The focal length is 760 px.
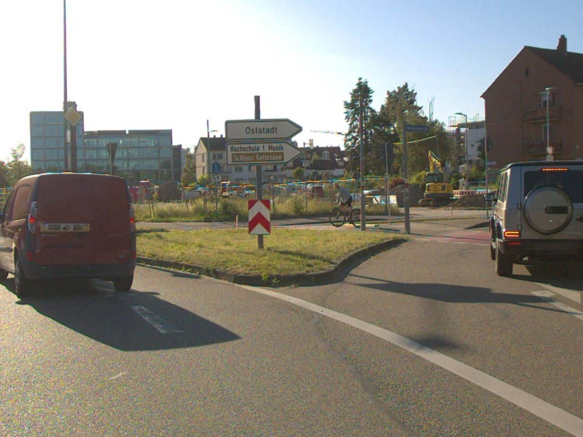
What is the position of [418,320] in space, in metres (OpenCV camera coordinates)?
(1.45, 1.10, 8.82)

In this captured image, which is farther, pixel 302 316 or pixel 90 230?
pixel 90 230

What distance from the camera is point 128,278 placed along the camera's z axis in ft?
38.5

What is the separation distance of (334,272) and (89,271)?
4.62 m

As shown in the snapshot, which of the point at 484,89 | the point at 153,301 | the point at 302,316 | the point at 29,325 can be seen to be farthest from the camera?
the point at 484,89

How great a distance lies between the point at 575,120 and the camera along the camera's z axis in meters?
66.5

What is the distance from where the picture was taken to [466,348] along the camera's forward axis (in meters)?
7.30

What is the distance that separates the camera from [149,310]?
952 centimetres

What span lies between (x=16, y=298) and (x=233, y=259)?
473 cm

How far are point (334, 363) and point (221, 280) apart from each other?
651 centimetres

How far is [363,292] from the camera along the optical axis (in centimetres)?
1121

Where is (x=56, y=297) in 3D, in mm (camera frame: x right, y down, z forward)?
(-3397, 1081, 10964)

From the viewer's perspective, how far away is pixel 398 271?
46.1ft

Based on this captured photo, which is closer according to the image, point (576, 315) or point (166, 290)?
point (576, 315)

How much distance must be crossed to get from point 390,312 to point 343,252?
683 centimetres

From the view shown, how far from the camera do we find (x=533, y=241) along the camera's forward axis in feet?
43.0

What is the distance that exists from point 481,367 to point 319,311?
3.25 meters

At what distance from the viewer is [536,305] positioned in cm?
997

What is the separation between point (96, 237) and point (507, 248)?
697cm

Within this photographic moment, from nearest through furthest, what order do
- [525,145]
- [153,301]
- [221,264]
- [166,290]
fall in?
[153,301] → [166,290] → [221,264] → [525,145]

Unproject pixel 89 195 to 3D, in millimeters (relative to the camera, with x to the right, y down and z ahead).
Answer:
(-2880, -316, 10824)

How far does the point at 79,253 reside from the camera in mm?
10754

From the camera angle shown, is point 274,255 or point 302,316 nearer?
point 302,316
